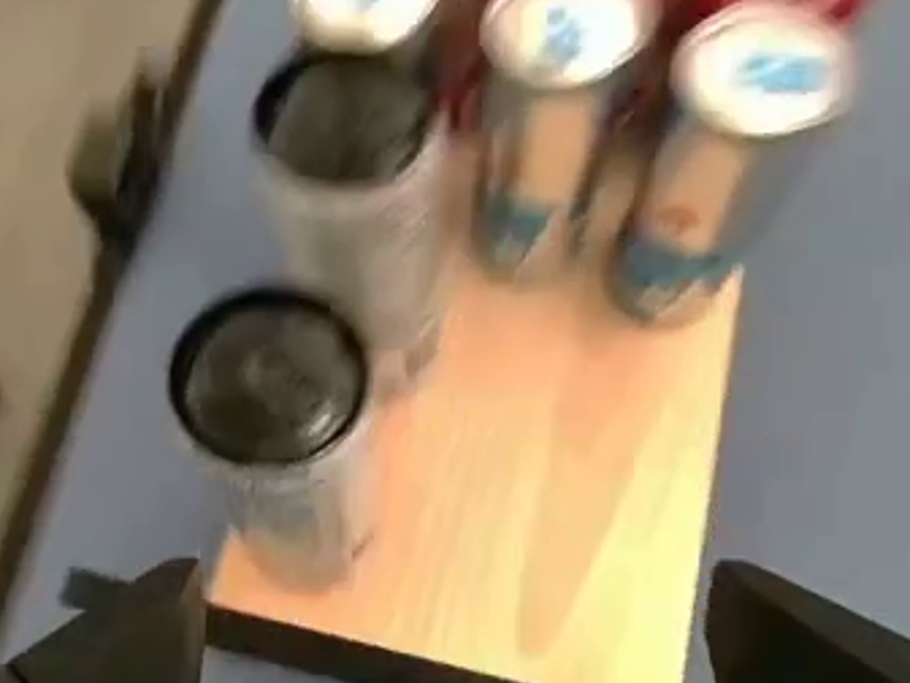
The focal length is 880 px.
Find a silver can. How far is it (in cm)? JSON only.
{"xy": [762, 69], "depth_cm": 28.0}
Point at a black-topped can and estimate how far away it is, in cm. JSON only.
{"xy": [269, 367], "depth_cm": 23.3}
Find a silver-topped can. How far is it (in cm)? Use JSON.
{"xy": [364, 1], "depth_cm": 29.3}
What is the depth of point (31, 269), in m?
1.348
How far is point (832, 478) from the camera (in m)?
0.419
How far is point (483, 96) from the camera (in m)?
0.313
